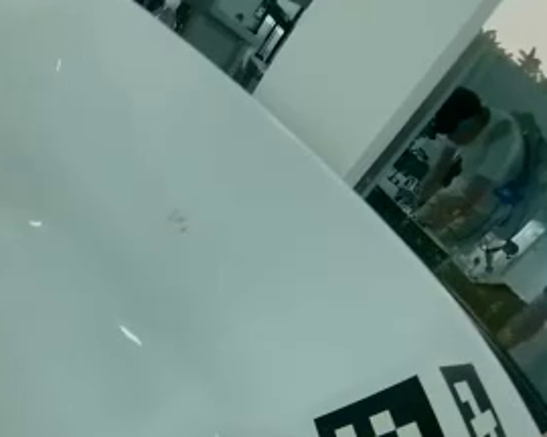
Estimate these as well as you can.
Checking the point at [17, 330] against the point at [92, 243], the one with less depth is the point at [17, 330].
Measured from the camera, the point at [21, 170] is 540 mm away.
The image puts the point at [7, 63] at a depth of 487 mm.
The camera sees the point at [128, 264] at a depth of 514 mm.
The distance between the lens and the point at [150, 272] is 500 mm.
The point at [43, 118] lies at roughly 538 mm from the camera.
